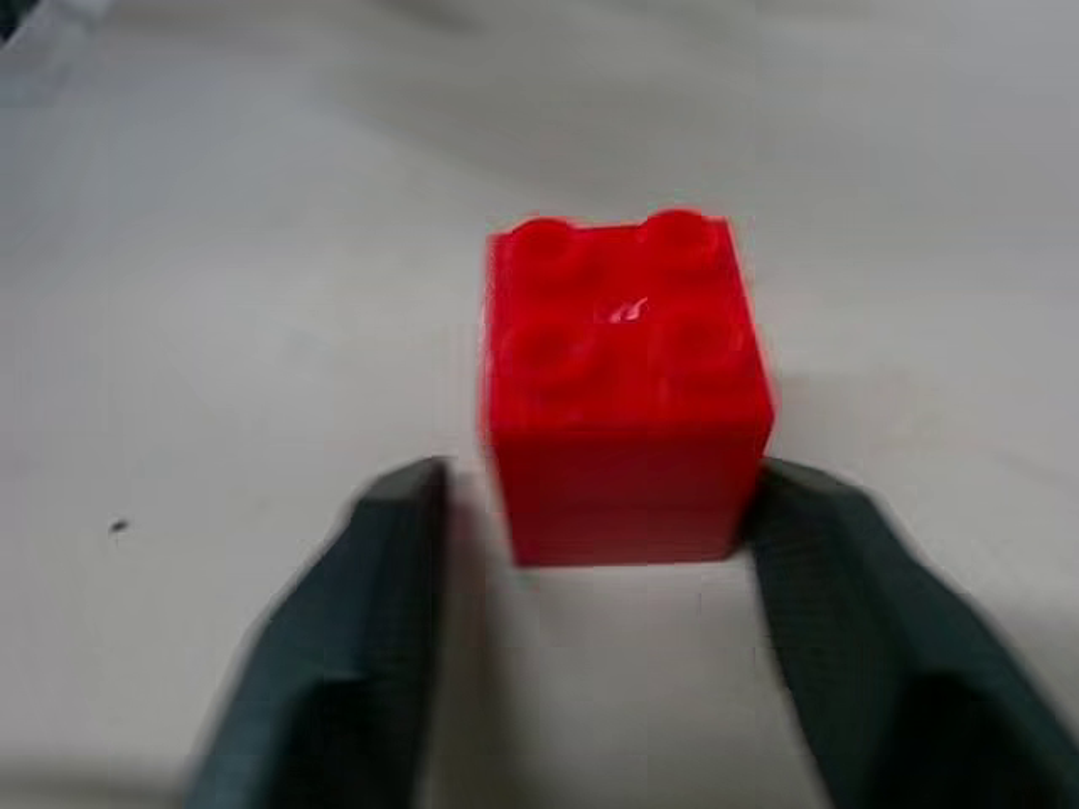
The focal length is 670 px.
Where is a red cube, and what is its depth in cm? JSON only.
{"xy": [624, 386], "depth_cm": 7.9}
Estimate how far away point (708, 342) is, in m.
0.081
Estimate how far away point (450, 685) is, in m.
0.094
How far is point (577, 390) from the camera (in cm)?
7.8
